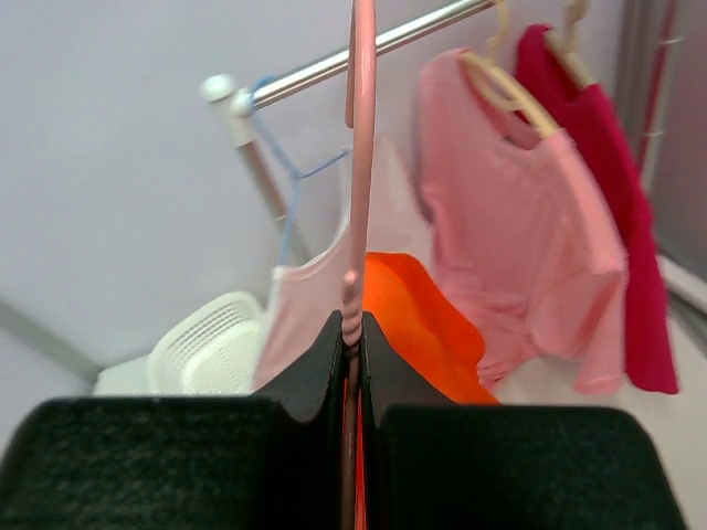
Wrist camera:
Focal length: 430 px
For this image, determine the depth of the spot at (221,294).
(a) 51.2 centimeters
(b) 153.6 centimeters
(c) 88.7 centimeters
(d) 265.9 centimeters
c
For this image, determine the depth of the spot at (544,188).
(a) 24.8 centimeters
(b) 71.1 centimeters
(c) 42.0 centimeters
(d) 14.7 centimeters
c
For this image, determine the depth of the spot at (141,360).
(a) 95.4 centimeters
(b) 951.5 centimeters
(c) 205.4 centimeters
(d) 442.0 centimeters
a
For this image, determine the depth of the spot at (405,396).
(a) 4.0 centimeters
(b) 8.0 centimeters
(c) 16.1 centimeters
b
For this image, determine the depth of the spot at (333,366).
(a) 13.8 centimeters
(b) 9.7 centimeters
b
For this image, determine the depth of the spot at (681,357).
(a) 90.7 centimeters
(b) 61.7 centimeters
b
